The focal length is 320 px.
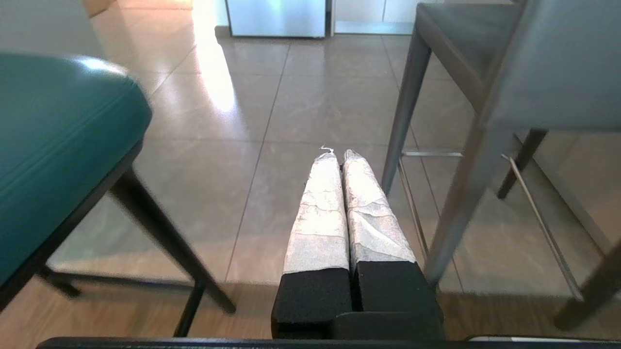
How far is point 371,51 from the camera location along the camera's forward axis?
1.91 meters

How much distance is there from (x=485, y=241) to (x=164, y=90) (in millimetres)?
1510

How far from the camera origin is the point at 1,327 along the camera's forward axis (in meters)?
0.72

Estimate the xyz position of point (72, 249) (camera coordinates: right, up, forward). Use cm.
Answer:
(-67.2, -19.8, 87.3)

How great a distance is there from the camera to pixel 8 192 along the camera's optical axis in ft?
0.69

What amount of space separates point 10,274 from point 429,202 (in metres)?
0.98

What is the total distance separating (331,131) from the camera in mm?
1297

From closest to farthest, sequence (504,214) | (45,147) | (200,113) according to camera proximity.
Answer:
1. (45,147)
2. (504,214)
3. (200,113)

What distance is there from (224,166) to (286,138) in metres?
0.28

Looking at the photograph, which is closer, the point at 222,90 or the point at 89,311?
the point at 89,311

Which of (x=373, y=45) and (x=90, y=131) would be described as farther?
(x=373, y=45)

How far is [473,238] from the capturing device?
2.975 feet

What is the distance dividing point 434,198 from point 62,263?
1.10 metres

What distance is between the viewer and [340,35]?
2096mm

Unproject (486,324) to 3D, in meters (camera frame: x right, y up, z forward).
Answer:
(0.408, -0.341, 0.729)

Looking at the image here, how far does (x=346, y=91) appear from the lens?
60.87 inches

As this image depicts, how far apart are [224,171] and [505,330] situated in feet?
3.06

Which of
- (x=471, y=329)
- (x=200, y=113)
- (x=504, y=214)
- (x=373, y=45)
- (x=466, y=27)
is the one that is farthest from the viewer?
(x=373, y=45)

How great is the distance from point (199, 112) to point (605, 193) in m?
1.42

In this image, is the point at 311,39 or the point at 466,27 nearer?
the point at 466,27

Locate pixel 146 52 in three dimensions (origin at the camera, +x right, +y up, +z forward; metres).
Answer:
(-0.994, 0.761, 1.880)

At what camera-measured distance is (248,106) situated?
1.43 metres

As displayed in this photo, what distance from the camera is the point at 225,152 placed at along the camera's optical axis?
119.1cm
